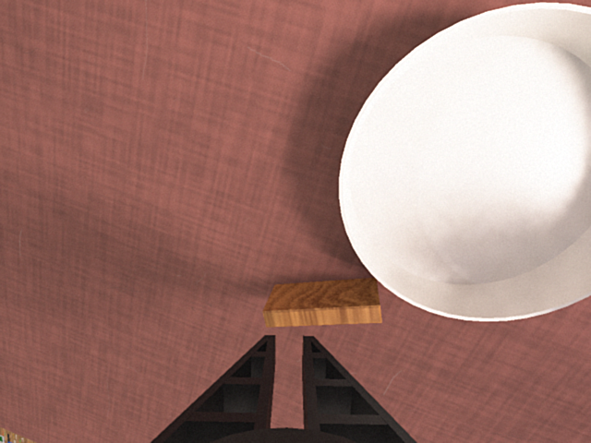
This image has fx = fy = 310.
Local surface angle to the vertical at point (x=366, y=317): 90 deg
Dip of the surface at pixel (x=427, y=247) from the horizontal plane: 0 deg
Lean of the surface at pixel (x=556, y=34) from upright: 9 deg
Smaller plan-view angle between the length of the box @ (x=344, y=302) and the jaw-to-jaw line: 12 deg
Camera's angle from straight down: 21 deg
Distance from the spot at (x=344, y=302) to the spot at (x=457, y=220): 64mm
